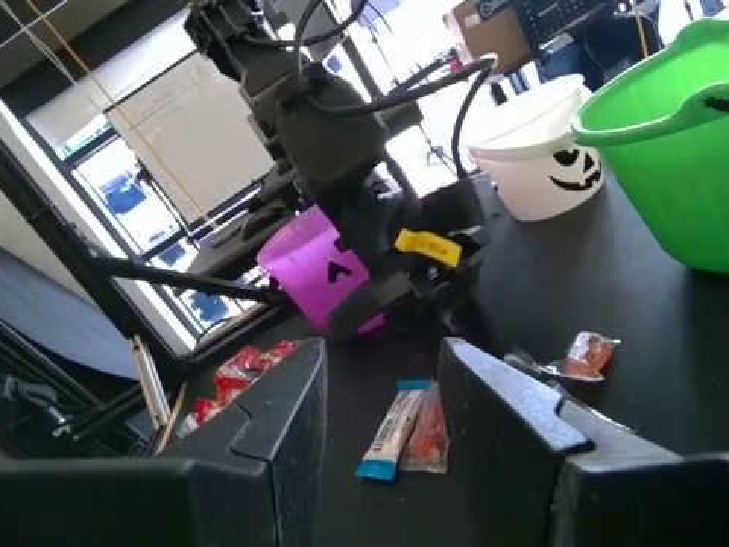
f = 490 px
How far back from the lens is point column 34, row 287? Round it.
~303 cm
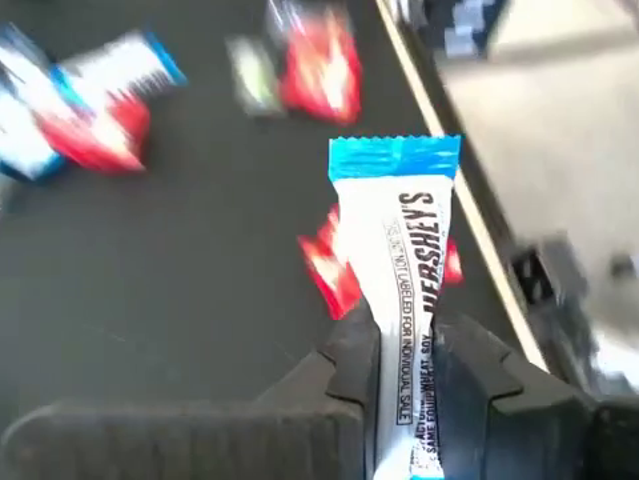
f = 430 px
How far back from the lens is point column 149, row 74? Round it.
~39 cm
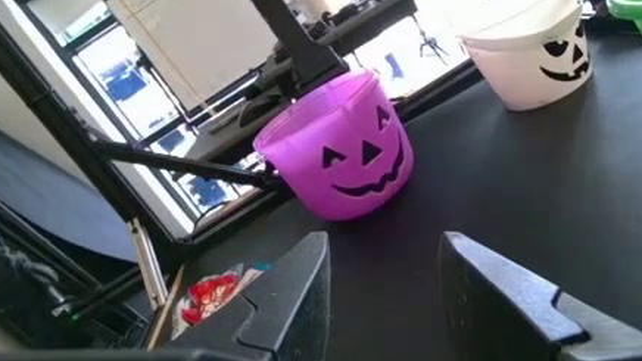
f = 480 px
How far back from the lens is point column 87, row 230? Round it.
~302 cm
